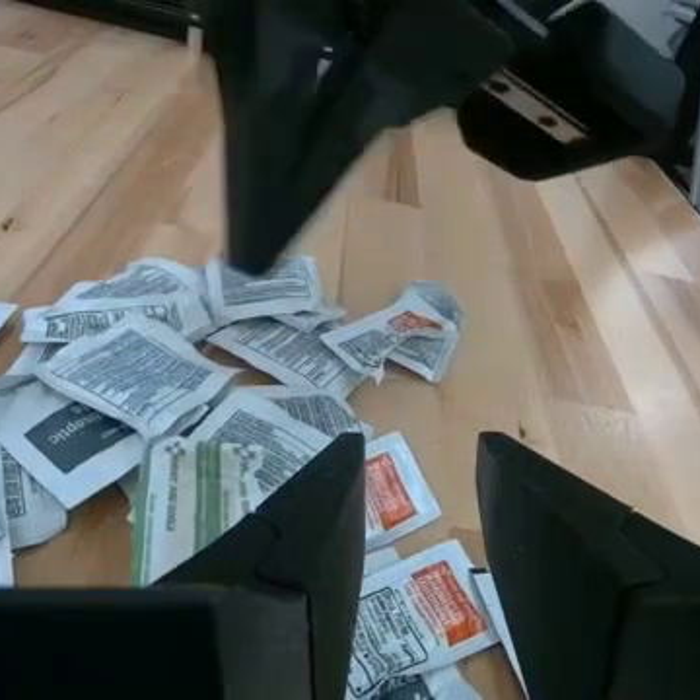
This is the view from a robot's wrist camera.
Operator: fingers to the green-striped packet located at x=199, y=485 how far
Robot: About 9.6 centimetres
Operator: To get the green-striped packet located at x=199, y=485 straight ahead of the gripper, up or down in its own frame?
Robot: Down
